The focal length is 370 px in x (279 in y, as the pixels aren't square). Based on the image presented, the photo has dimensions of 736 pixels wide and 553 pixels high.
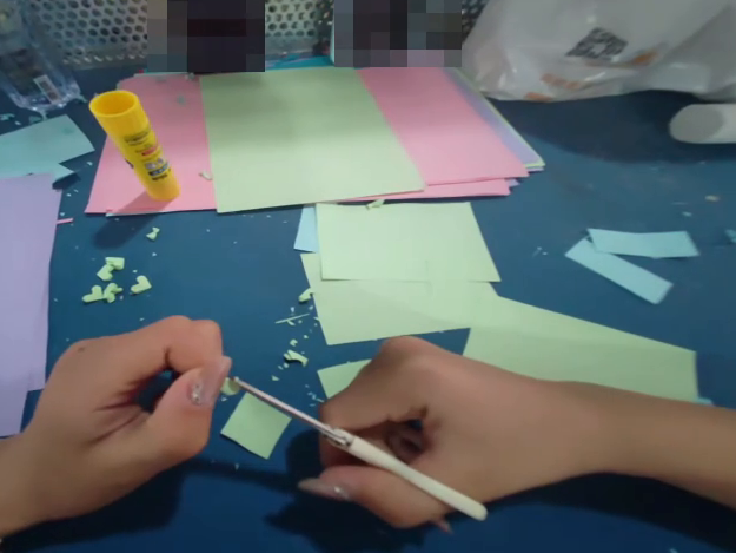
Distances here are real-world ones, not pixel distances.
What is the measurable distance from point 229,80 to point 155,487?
0.399 metres

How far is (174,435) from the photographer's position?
0.324 ft

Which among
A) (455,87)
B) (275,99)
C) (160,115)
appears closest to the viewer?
(160,115)

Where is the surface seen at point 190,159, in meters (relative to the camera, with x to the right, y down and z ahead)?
(-0.134, -0.120, 0.250)

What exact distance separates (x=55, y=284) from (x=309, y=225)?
0.175 meters

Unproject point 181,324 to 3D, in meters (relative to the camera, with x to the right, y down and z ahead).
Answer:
(-0.061, 0.022, 0.113)

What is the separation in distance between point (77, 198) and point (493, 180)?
305 millimetres

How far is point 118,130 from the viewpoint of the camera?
15.3 centimetres

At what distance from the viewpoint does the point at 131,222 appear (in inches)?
8.64

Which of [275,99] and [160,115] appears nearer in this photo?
[160,115]

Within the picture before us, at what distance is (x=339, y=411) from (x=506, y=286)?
154 millimetres

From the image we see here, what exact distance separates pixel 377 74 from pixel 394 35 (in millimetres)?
41

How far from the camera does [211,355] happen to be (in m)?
0.115

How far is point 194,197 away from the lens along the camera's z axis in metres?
0.235

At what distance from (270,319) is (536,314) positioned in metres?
0.151

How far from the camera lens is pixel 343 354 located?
215 millimetres

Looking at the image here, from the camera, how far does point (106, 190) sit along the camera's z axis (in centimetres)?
22.3

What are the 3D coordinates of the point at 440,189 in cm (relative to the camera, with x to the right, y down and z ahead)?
(4.7, -8.2, 28.2)

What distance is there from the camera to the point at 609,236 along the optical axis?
0.296 metres

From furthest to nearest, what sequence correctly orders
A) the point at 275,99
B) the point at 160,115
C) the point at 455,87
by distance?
the point at 455,87, the point at 275,99, the point at 160,115

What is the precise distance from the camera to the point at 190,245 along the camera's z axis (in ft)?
0.733
